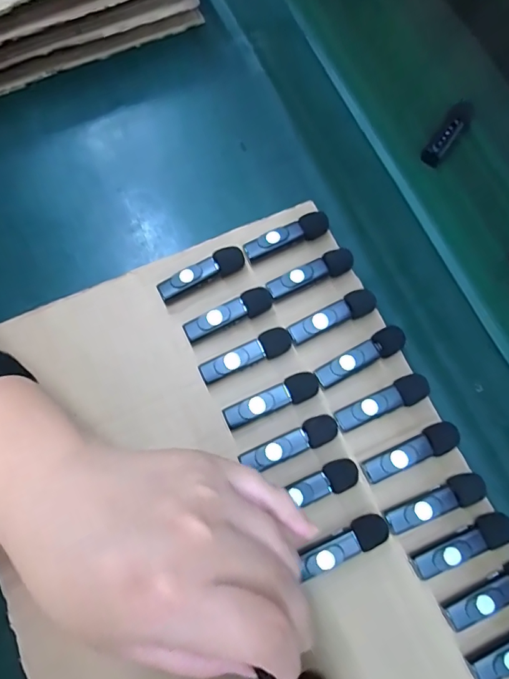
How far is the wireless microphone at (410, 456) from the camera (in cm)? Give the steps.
Opposite edges: (365, 476), (457, 430)
Physical span across the view: about 6.7 cm
Apparent span = sqrt((457 - 365)^2 + (476 - 430)^2) = 103 px
Focal length: about 440 px
Distance = focal length * physical span / apparent span = 440 * 6.7 / 103 = 28.6 cm
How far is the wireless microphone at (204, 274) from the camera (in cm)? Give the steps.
Opposite edges: (158, 292), (243, 253)
Physical span across the view: about 6.7 cm
Apparent span = sqrt((243 - 158)^2 + (292 - 253)^2) = 94 px
Distance = focal length * physical span / apparent span = 440 * 6.7 / 94 = 31.4 cm
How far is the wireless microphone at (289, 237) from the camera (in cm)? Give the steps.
Opposite edges: (246, 255), (328, 218)
Physical span across the view: about 6.7 cm
Apparent span = sqrt((328 - 246)^2 + (255 - 218)^2) = 90 px
Distance = focal length * physical span / apparent span = 440 * 6.7 / 90 = 32.8 cm
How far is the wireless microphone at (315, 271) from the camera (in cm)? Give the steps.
Opposite edges: (268, 290), (353, 256)
Physical span across the view: about 6.6 cm
Apparent span = sqrt((353 - 268)^2 + (290 - 256)^2) = 92 px
Distance = focal length * physical span / apparent span = 440 * 6.6 / 92 = 31.6 cm
